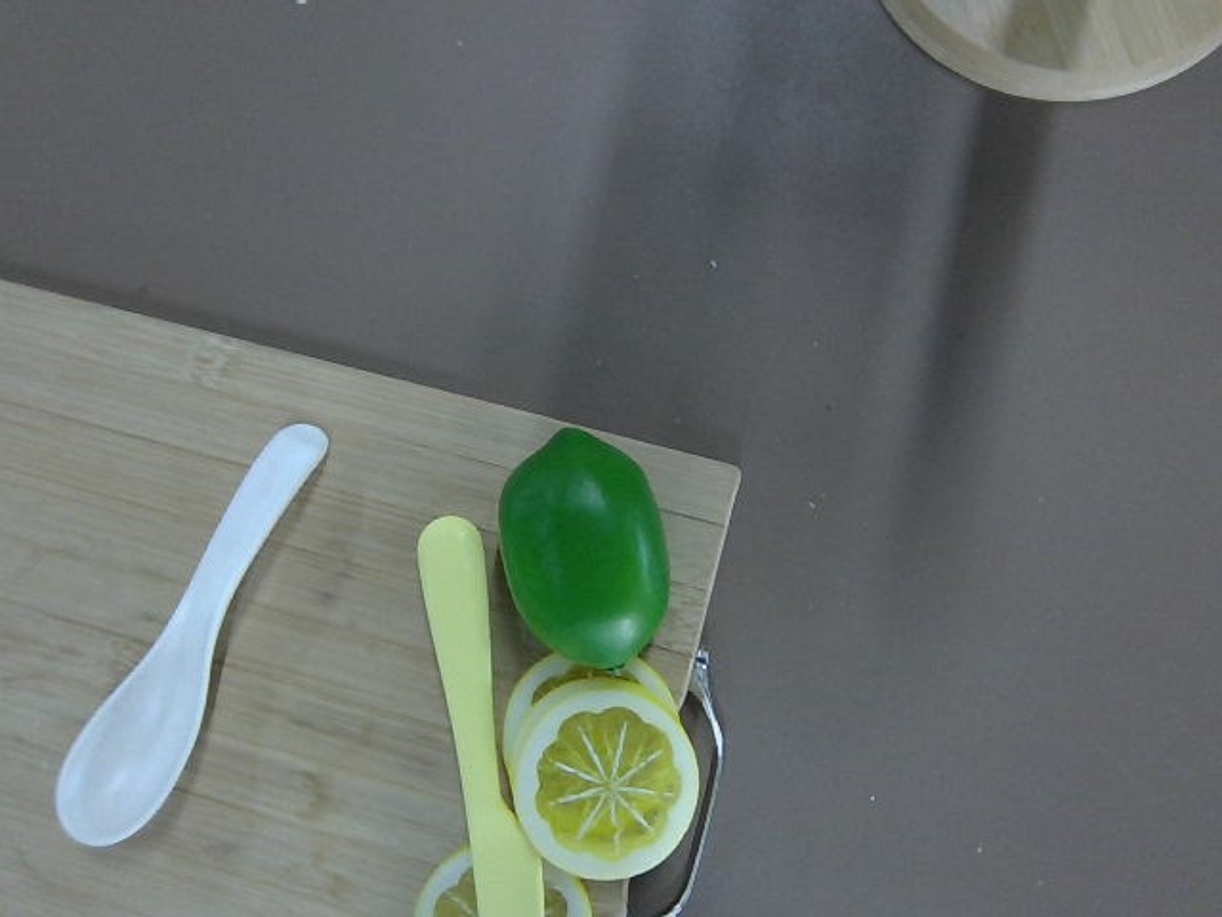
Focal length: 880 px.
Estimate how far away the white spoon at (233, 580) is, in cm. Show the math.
True span: about 14.5 cm
Edge pixels: (79, 839), (322, 433)
Apparent span = sqrt((322 - 79)^2 + (839 - 433)^2) = 473 px
Depth = focal length * true span / apparent span = 880 * 14.5 / 473 = 27.0 cm
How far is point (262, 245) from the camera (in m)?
0.314
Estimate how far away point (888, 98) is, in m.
0.302
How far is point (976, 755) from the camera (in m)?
0.288
